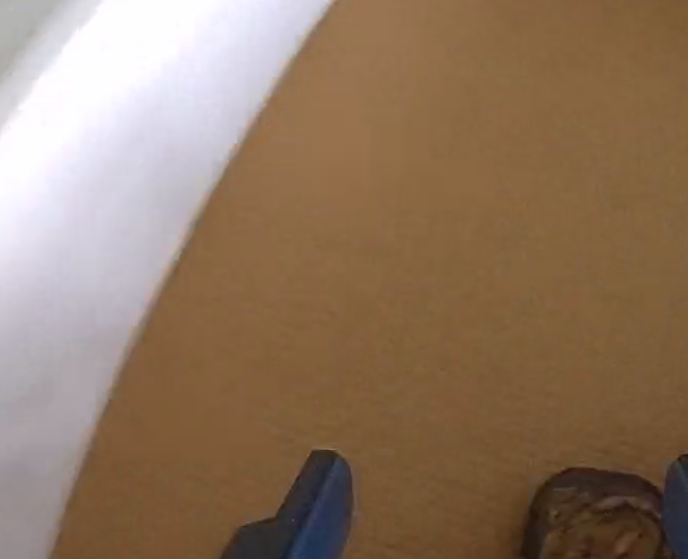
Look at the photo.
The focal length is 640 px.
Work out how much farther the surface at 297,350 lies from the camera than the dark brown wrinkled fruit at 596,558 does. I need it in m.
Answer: 0.057
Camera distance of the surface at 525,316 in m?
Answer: 0.193
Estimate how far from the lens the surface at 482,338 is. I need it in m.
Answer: 0.192
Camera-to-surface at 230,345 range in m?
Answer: 0.201
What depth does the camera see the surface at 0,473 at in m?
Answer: 0.163
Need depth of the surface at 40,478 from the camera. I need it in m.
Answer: 0.179
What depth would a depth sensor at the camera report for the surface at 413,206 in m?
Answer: 0.214
